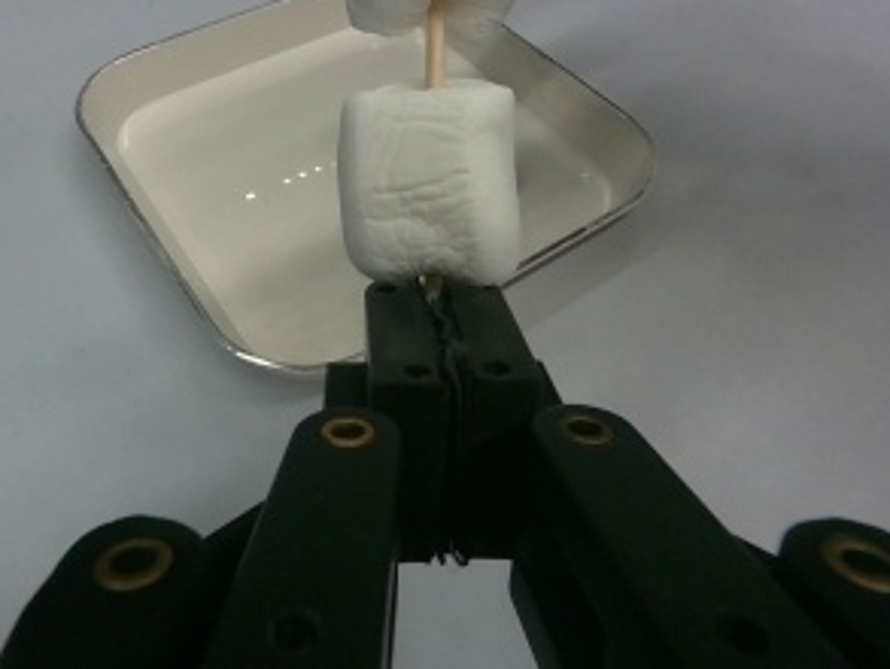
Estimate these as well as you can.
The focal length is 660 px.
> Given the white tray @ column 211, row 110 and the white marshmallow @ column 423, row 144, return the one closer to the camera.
white marshmallow
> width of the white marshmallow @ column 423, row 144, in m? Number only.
0.026
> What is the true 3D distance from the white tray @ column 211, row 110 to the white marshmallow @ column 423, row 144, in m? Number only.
0.168
